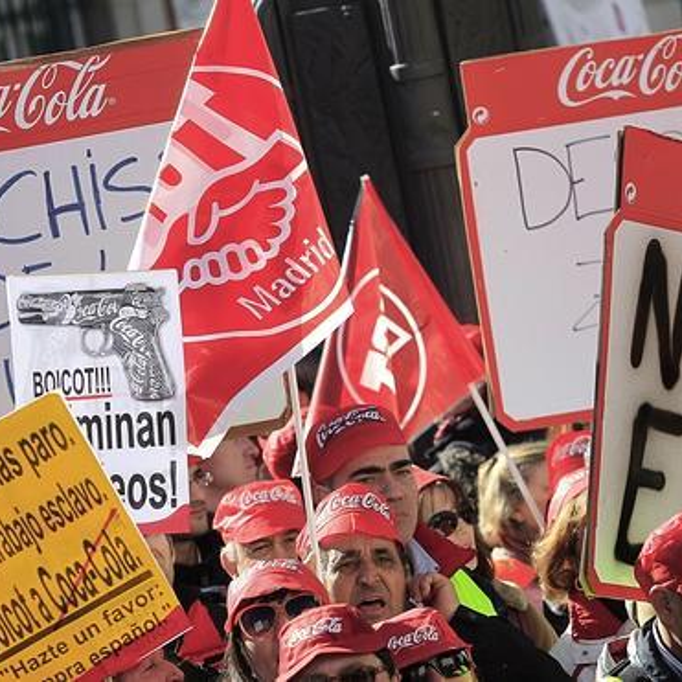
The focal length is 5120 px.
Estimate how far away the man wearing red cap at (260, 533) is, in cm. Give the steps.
Edges: (234, 488), (234, 576)
Real size ≈ 20.7 cm
Size in pixels = 576 - 488 = 88 px
Depth = focal length · real size / size in pixels = 5120 · 20.7 / 88 = 1204.4 cm
